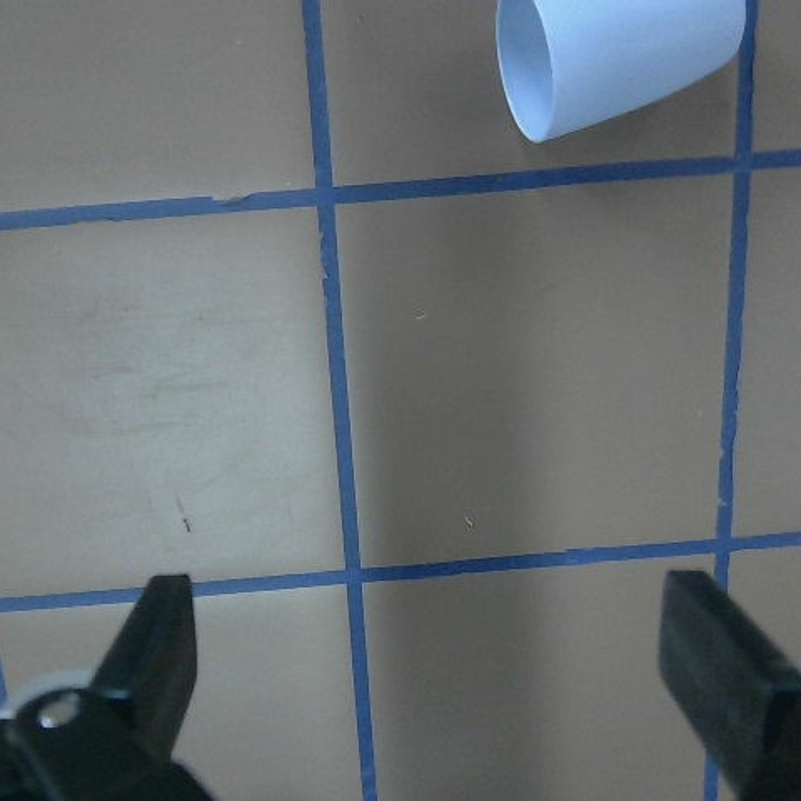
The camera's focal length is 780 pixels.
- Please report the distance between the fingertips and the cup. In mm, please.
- roughly 291 millimetres
